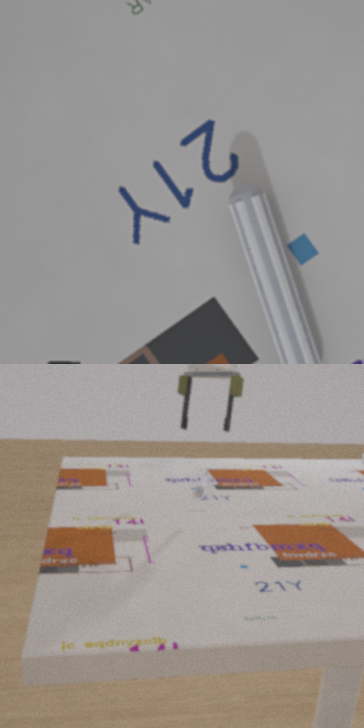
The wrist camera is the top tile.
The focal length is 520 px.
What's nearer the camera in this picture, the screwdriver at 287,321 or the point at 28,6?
screwdriver at 287,321

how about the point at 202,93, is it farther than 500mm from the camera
no

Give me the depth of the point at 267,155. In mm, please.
183

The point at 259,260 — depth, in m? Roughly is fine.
0.17

